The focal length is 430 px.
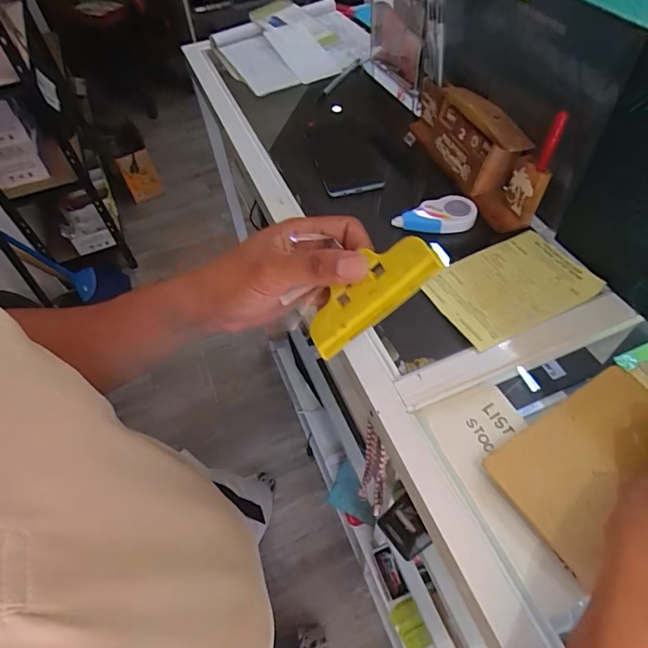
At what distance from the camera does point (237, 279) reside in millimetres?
289

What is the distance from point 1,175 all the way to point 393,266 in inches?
62.50

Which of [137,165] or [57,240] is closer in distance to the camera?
[57,240]

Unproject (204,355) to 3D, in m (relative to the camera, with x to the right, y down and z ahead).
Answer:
(-0.451, 0.120, 1.638)

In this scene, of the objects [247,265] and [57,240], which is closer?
[247,265]

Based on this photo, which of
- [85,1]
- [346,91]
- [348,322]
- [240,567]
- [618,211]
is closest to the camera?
[348,322]

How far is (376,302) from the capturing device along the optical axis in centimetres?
27.2

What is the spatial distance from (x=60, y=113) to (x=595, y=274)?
170.0 cm

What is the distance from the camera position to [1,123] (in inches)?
51.69

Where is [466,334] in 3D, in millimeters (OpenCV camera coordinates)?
(134, 10, 406)

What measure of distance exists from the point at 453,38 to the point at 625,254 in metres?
0.378

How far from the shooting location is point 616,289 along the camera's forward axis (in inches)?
16.26

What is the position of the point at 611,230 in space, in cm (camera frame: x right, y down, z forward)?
(26.3, -8.6, 39.7)

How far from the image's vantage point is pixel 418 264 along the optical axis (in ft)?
0.845

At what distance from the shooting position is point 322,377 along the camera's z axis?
1.025 m

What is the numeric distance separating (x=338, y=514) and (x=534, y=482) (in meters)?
1.059

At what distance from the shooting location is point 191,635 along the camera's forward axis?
240 millimetres

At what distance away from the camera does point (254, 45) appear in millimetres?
741

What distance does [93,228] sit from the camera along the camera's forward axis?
1.633 meters

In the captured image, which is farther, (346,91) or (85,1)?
(85,1)

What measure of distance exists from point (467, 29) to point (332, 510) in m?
1.196

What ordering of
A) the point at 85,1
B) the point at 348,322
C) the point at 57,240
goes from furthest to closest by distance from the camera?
1. the point at 85,1
2. the point at 57,240
3. the point at 348,322

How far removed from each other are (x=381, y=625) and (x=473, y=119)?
1.205 meters
